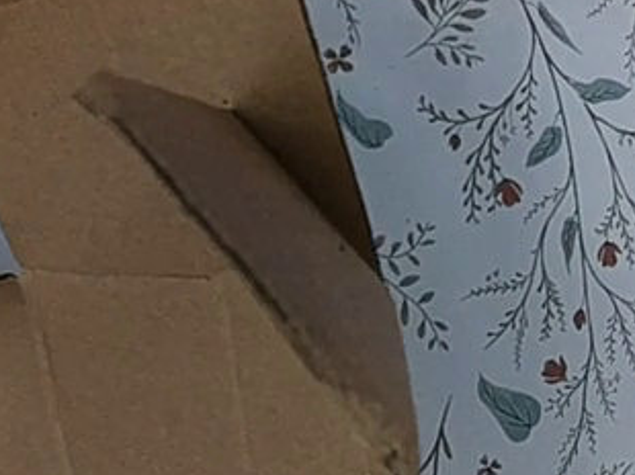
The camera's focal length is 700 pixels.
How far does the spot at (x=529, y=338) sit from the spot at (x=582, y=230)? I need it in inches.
2
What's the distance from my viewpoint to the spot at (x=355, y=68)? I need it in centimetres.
28
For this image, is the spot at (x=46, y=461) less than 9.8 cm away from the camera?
No
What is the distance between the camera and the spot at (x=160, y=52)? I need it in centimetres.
12
